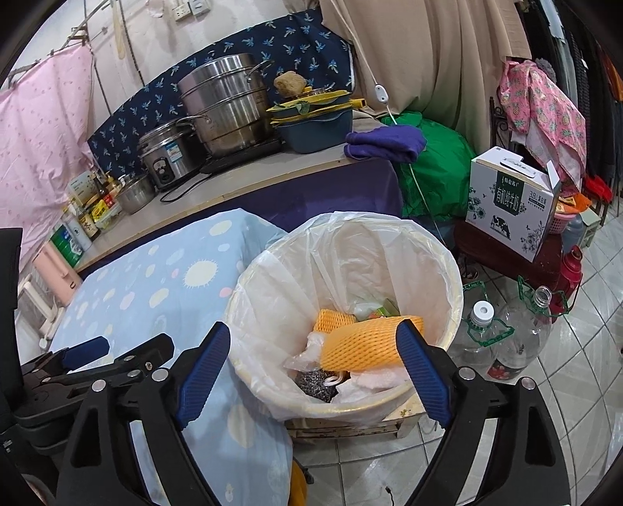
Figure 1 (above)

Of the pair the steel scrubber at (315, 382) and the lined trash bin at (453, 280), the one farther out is the steel scrubber.
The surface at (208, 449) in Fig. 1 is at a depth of 0.165 m.
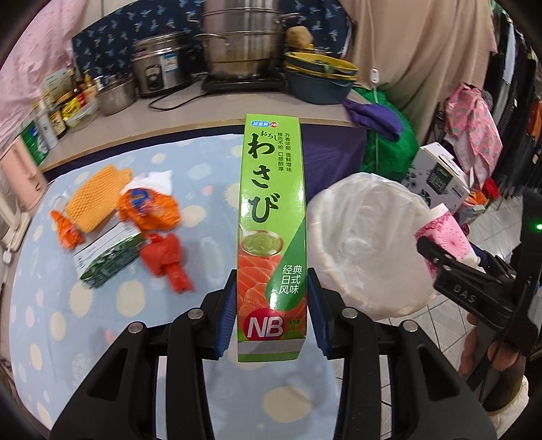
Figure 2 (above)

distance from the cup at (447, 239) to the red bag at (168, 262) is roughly 0.321 m
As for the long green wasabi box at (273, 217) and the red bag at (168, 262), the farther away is the red bag.
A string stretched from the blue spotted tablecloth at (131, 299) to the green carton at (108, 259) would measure 0.063 m.
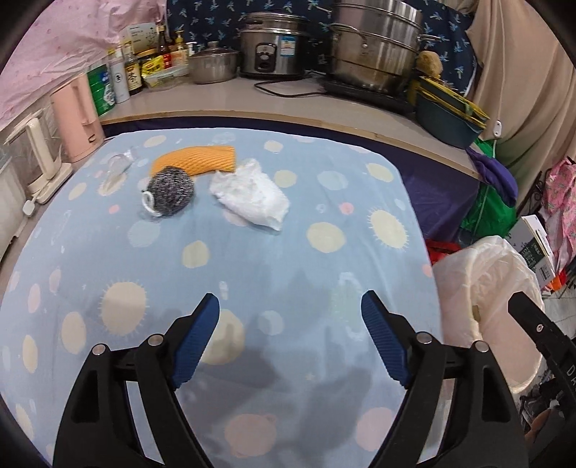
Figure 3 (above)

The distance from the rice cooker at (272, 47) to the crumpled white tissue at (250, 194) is 0.586 m.
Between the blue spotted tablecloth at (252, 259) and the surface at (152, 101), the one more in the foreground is the blue spotted tablecloth at (252, 259).
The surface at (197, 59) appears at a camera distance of 0.514 m.
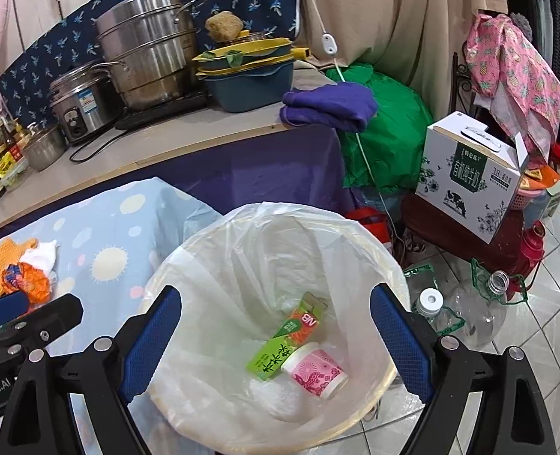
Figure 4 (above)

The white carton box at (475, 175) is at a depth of 0.498 m.
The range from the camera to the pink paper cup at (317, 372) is 0.349 m.
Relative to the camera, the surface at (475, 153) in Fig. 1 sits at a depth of 0.783 m.
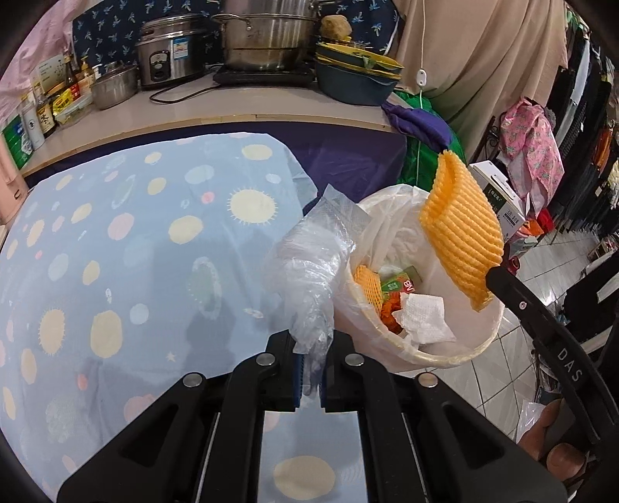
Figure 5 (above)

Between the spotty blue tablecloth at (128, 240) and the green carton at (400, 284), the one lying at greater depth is the green carton.
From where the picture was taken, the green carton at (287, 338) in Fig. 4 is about 0.370 m away.
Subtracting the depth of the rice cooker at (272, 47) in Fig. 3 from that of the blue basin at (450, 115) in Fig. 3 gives -0.121 m.
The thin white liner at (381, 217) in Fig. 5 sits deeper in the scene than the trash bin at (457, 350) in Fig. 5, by 0.080 m.
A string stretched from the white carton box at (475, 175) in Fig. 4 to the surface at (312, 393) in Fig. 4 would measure 0.578 m.
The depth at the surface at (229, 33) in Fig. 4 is 0.592 m.
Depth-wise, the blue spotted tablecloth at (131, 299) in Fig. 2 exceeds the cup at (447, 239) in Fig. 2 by 0.069 m.
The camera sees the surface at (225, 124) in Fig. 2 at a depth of 0.469 m.
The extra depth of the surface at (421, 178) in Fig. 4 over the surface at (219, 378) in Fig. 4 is 0.342 m.
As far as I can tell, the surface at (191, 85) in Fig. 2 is 0.682 m from the camera.
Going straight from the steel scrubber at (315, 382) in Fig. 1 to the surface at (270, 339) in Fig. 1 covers 0.083 m.
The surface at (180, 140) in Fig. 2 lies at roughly 0.470 m from the camera.
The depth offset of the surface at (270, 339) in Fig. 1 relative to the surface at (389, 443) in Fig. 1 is -0.336 m.
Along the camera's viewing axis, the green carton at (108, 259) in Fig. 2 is 0.218 m out.
